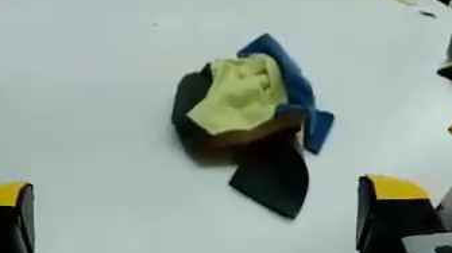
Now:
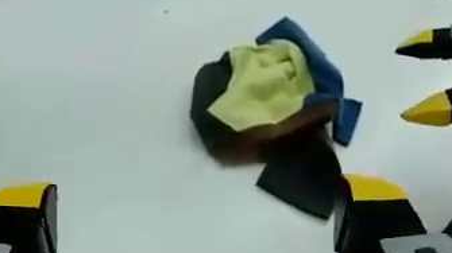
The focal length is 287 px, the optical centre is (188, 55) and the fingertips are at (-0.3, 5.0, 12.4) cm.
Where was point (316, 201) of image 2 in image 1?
[285, 201]
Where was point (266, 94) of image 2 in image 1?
[241, 103]
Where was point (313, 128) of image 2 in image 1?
[284, 135]
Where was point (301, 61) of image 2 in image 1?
[276, 74]
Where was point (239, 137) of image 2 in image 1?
[214, 141]
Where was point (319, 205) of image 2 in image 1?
[287, 205]
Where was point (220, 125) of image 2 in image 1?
[198, 129]
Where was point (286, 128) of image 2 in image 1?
[258, 134]
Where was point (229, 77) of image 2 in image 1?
[208, 86]
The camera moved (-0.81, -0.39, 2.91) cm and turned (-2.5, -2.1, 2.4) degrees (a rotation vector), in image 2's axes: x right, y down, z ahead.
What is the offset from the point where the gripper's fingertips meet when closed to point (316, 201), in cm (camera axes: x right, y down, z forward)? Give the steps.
Same point in image 1: (285, 201)
Lens distortion: too large to triangulate
Depth ~ 23.6 cm
Right of the camera ~ 12.6 cm
Down from the camera ~ 14.4 cm
From the fingertips = (right, down, depth) - fingertips = (12.6, 14.4, 23.6) - (-0.3, 5.0, 12.4) = (12.9, 9.4, 11.2) cm
Between the fingers? no
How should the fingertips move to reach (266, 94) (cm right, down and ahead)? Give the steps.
Same point in image 1: (241, 103)
Lens distortion: too large to triangulate
Depth ~ 31.7 cm
Right of the camera ~ 8.9 cm
Down from the camera ~ 4.5 cm
From the fingertips = (right, down, depth) - fingertips = (8.9, 4.5, 31.7) - (-0.3, 5.0, 12.4) = (9.2, -0.5, 19.3) cm
Between the fingers? no
